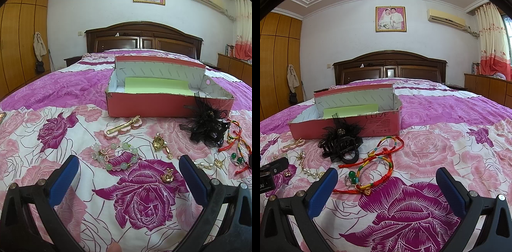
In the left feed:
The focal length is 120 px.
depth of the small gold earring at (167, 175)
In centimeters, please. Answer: 11.9 centimeters
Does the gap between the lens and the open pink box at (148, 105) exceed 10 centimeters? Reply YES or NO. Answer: YES
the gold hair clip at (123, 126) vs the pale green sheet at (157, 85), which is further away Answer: the pale green sheet
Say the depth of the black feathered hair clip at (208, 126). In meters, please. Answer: 0.147 meters
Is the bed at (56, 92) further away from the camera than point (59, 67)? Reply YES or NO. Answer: NO
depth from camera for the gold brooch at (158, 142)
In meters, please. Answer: 0.158 meters
